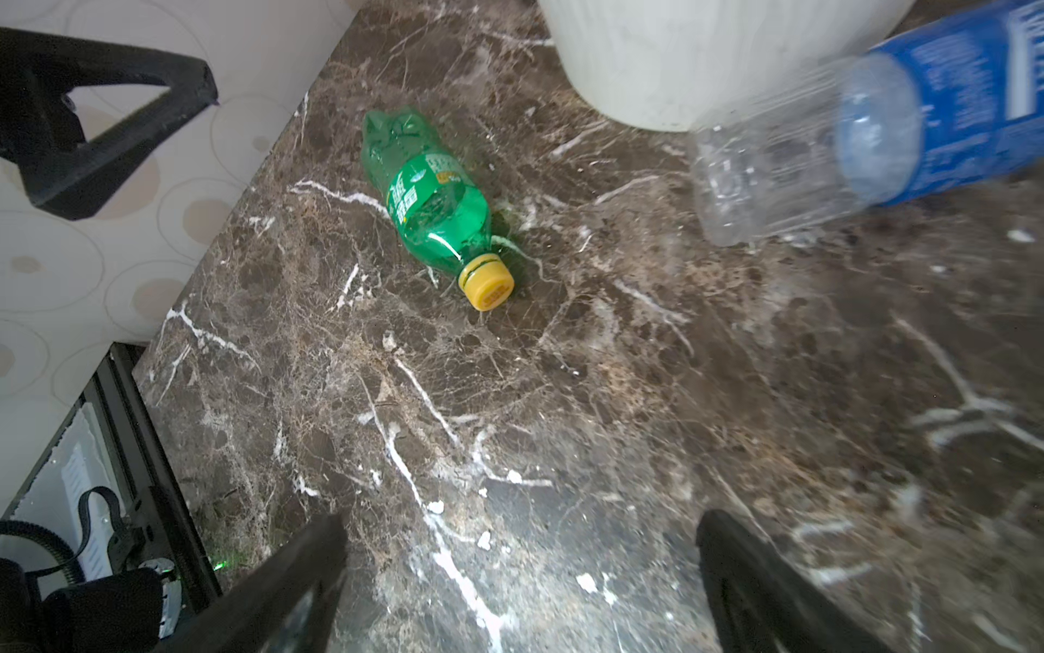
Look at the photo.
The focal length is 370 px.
Query: Planning a pinch grasp on the yellow cap: how wide is it? (Unit: cm)
Result: 2.8
Query: Looking at this photo, what's the depth of the yellow cap? (Unit: cm)
Result: 21.6
Query: Does the bottle at pixel column 436, row 205 measure less than 11 cm from side to side? Yes or no?
Result: yes
Query: Need depth of the bottle at pixel column 436, row 205 from the camera. (Unit: cm)
Result: 22.7
